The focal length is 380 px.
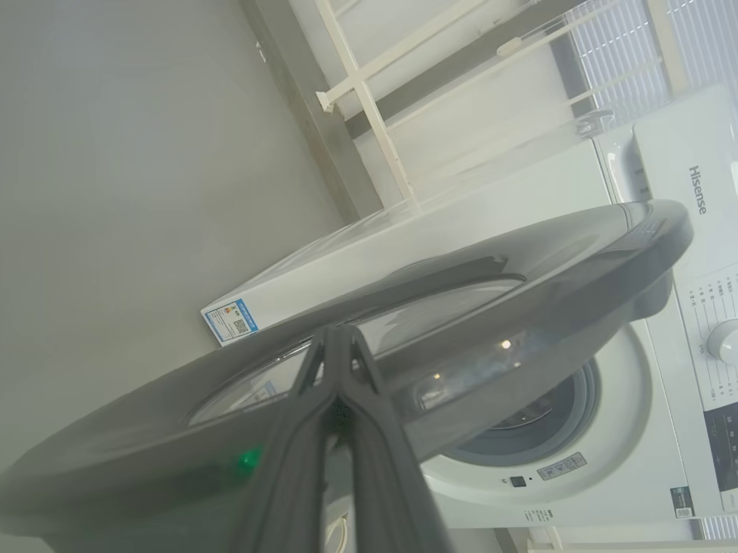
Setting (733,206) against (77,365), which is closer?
(733,206)

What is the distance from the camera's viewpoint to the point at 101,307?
603 millimetres

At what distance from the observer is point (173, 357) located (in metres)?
0.68

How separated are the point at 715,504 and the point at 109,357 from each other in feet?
3.30

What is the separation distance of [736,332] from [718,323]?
0.03 m

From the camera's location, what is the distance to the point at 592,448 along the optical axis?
58.6 cm

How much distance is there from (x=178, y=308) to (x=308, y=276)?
315mm

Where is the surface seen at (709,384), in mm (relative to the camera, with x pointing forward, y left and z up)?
(505, -466, -147)

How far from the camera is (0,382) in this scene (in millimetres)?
447

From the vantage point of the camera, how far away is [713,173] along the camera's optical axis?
1.387ft

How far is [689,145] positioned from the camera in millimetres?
419

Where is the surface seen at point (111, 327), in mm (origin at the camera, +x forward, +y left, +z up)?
(605, 434, -87)

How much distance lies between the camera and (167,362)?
0.66 meters

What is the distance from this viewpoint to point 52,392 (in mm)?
496

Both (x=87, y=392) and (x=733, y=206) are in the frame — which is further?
(x=87, y=392)

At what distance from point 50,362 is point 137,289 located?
7.82 inches

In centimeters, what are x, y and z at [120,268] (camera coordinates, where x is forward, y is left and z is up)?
(66.0, 45.3, 1.5)

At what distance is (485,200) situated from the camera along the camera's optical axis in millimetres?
480

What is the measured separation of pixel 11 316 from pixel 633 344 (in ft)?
2.83

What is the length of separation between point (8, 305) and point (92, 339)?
0.12 meters
